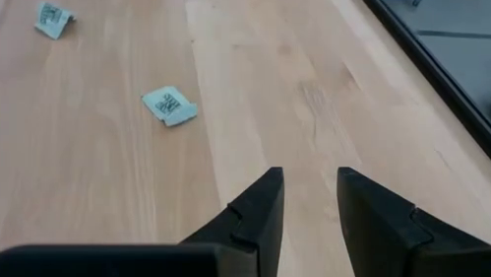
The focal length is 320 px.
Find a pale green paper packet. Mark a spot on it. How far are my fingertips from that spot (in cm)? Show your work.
Where the fingertips would meet: pixel (309, 180), depth ≈ 10.9 cm
Pale green paper packet: pixel (54, 16), depth ≈ 33.0 cm
Forward = object depth − fingertip depth = 33.0 − 10.9 = 22.1 cm
Right of the fingertips ≈ -24.5 cm
Down from the fingertips ≈ -13.3 cm
Straight-line distance = √(forward² + right² + down²) = √(22.1² + (-24.5)² + (-13.3)²) = 35.6 cm
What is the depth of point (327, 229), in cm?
25.3
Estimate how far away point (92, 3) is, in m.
0.38
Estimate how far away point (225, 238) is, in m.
0.06
